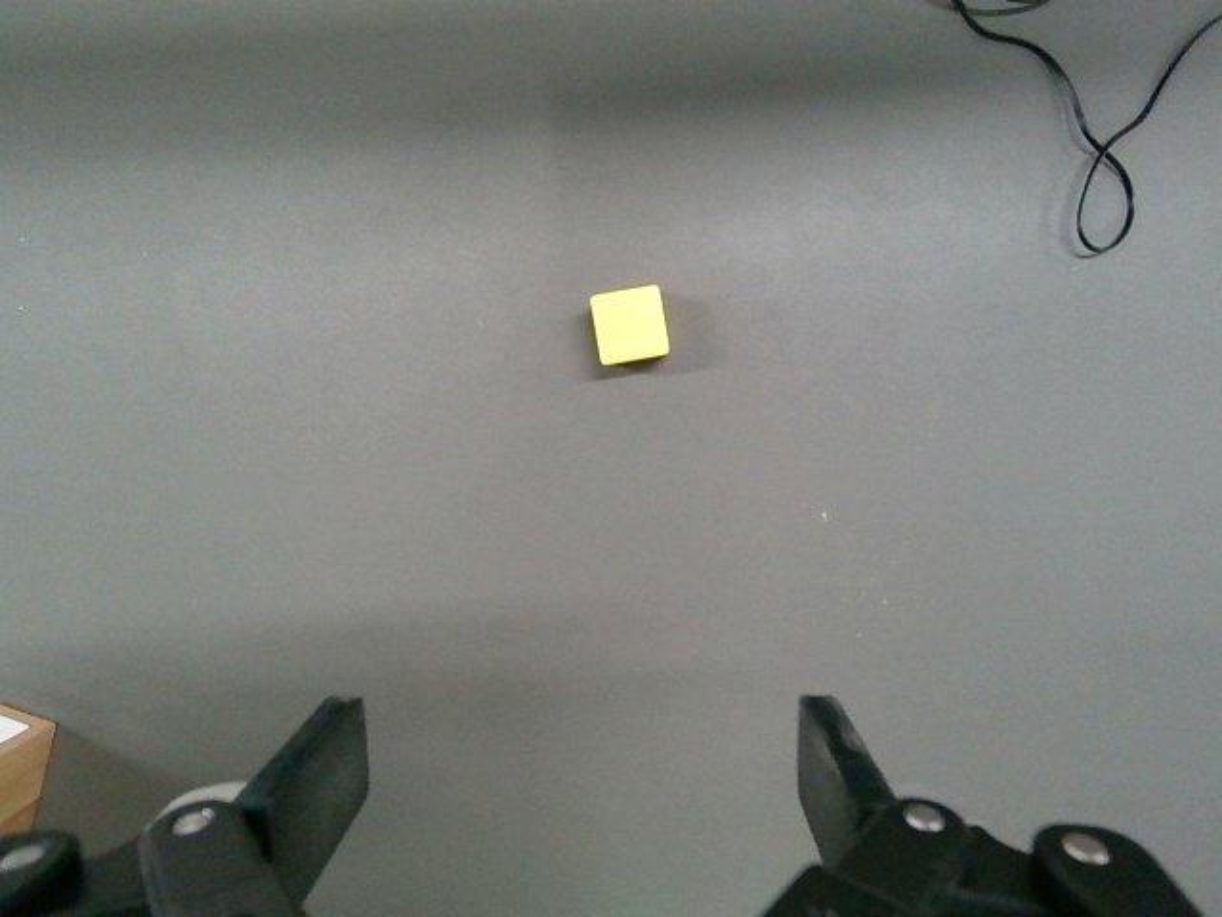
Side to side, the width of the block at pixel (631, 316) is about 5 cm.
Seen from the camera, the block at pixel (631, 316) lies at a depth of 52 cm.
